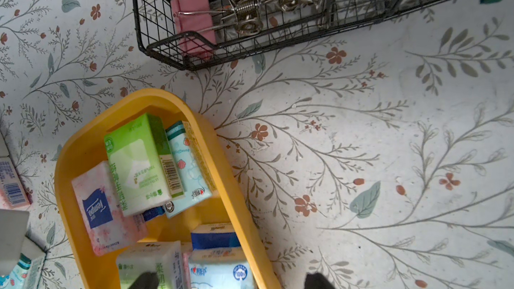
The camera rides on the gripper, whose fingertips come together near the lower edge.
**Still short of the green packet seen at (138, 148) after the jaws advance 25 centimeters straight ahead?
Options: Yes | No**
No

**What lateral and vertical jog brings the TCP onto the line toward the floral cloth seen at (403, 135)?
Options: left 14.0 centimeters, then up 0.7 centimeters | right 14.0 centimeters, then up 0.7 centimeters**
right 14.0 centimeters, then up 0.7 centimeters

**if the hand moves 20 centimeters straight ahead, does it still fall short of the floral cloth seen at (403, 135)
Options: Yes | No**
No

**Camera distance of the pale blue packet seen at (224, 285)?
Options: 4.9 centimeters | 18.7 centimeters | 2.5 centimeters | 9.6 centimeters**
18.7 centimeters

